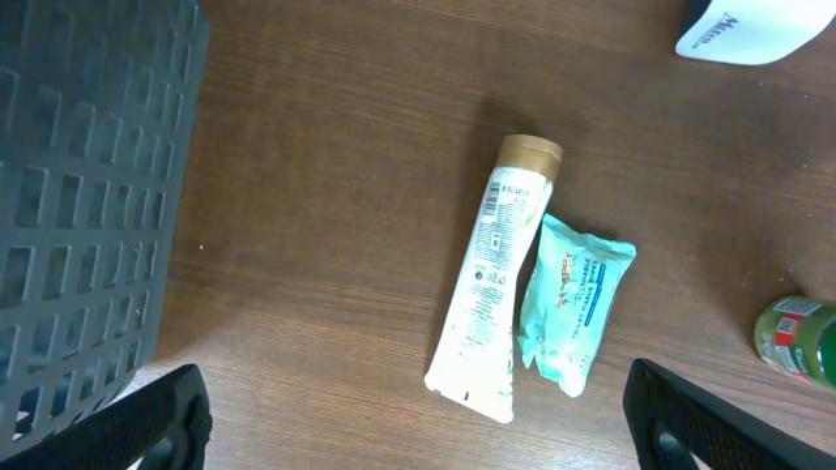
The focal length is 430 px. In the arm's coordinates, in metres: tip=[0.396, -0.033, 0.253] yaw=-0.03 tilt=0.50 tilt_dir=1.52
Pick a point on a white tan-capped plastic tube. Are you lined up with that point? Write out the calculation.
White tan-capped plastic tube: at (468, 376)
Spot straight below the gripper: (413, 288)
Offset right in the picture: about 0.042 m
Offset up in the picture: about -0.065 m
Picture right, in the arm's axes = (cos(yaw), sin(yaw)) = (cos(-0.03), sin(-0.03)) = (1.000, -0.030)
Picture up, in the arm's axes = (-sin(yaw), cos(yaw)) = (0.030, 1.000)
Move = offset right * picture right + offset up * picture up = 0.042 * (1.000, -0.030) + (-0.065) * (0.030, 1.000) = (0.040, -0.066) m
New position = tip + move = (0.396, -0.033) + (0.040, -0.066) = (0.436, -0.099) m
Distance to move = sqrt(0.040^2 + (-0.066)^2) = 0.077 m
Lined up (within 0.02 m)? 0.077 >= 0.02, so no
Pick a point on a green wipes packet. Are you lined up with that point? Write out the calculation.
Green wipes packet: at (584, 261)
Spot straight below the gripper: (413, 288)
Offset right in the picture: about 0.128 m
Offset up in the picture: about 0.025 m
Picture right, in the arm's axes = (cos(yaw), sin(yaw)) = (cos(-0.03), sin(-0.03)) = (1.000, -0.030)
Picture up, in the arm's axes = (-sin(yaw), cos(yaw)) = (0.030, 1.000)
Move = offset right * picture right + offset up * picture up = 0.128 * (1.000, -0.030) + 0.025 * (0.030, 1.000) = (0.129, 0.021) m
New position = tip + move = (0.396, -0.033) + (0.129, 0.021) = (0.525, -0.012) m
Distance to move = sqrt(0.129^2 + 0.021^2) = 0.131 m
Lined up (within 0.02 m)? 0.131 >= 0.02, so no
